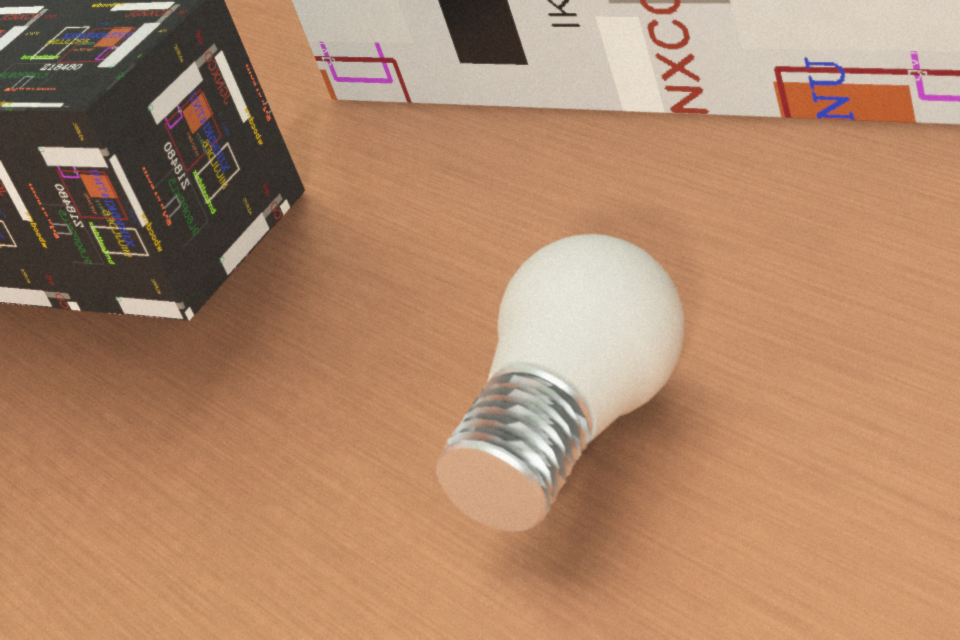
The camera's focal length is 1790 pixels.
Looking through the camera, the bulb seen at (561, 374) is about 38 centimeters away.
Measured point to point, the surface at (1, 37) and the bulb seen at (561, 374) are 23 centimeters apart.
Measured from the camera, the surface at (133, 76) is 47 centimeters away.
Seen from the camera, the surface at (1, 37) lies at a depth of 51 centimeters.
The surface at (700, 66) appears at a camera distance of 49 centimeters.
